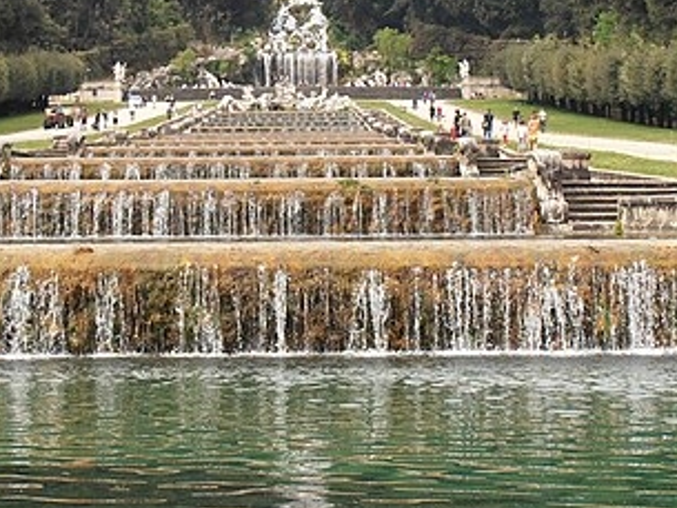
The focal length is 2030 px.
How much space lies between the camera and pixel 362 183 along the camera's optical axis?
3400 centimetres

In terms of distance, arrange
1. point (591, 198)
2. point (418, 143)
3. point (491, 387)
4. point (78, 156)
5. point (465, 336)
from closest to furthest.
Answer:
point (491, 387), point (465, 336), point (591, 198), point (78, 156), point (418, 143)

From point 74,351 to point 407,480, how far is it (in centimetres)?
959

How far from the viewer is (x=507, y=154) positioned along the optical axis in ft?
144

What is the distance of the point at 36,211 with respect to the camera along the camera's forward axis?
34.2 metres

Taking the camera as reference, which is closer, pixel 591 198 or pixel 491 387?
pixel 491 387

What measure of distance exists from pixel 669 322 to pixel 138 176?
1948cm

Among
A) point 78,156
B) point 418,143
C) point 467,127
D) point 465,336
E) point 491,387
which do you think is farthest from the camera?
point 467,127

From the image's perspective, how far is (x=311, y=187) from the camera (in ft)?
111

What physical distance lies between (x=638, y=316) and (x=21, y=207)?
14410 mm

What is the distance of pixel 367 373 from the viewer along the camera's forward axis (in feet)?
66.4

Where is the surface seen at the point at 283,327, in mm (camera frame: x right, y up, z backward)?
(-618, -813, -22613)

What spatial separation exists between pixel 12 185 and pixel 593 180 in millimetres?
10819

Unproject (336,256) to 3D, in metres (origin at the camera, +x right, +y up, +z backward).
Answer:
(-0.03, -0.02, -22.99)

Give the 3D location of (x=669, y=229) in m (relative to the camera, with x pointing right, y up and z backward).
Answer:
(4.61, 0.35, -28.56)

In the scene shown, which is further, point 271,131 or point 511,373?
point 271,131

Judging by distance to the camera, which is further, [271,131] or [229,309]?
[271,131]

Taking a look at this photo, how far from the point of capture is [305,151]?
46199 millimetres

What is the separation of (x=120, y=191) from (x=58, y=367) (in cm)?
1317

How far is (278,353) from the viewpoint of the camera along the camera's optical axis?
22.4 meters

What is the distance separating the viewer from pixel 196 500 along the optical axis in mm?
12617

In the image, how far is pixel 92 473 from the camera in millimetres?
13640

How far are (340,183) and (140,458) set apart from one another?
19.6m
